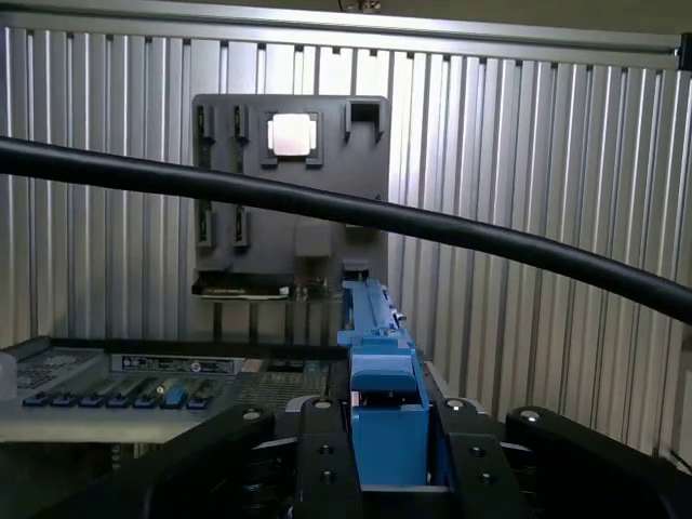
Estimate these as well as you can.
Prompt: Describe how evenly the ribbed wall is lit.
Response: Unevenly, with bright and shadowed areas.

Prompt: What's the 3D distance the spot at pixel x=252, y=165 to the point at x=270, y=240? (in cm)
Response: 8.1

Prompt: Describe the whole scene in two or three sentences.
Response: Dark gripper fingers at the bottom of the view surround a bright blue part, in front of a ribbed metallic wall. A grey panel with a square opening and several slots stands against the wall, and a tray-like unit with a row of dark and blue pieces sits at the left. A thick black cable runs across the view.

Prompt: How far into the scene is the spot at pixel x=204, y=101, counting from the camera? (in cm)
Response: 44.1

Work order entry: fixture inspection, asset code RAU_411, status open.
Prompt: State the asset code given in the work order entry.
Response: RAU_411

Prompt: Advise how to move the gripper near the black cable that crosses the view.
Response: Slowly, without snagging the cable.

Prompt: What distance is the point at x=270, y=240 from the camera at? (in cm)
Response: 45.4

